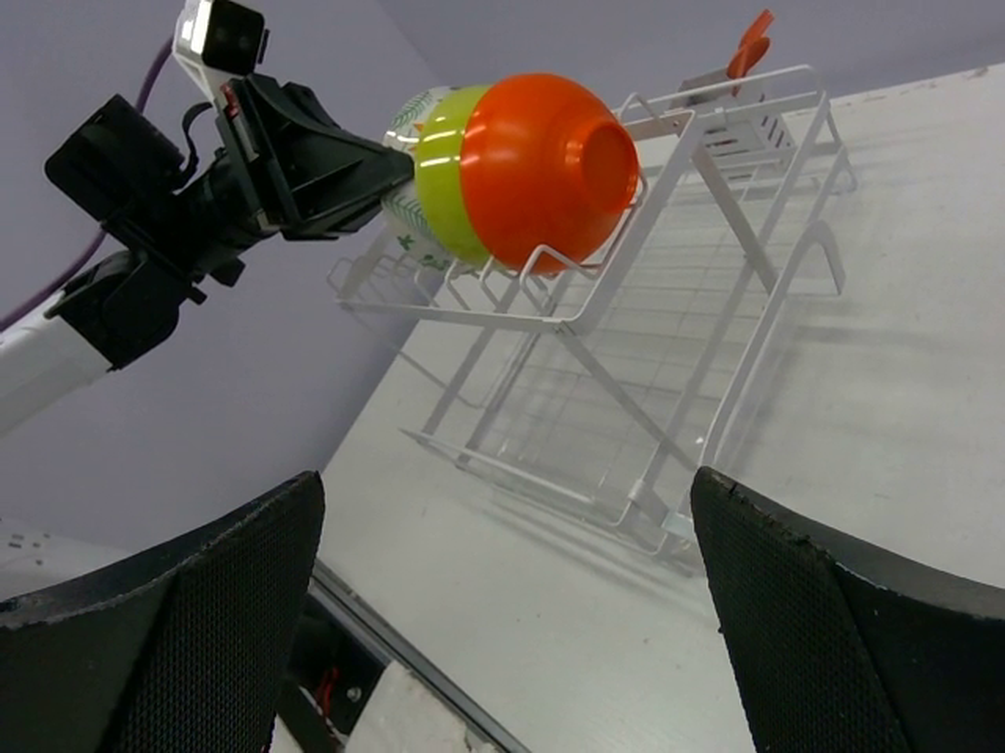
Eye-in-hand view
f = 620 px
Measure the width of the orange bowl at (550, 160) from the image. Just about 9.5 cm.
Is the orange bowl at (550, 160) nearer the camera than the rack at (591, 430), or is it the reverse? The orange bowl is closer to the camera.
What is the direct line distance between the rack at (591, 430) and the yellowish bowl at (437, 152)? 34.2 cm or so.
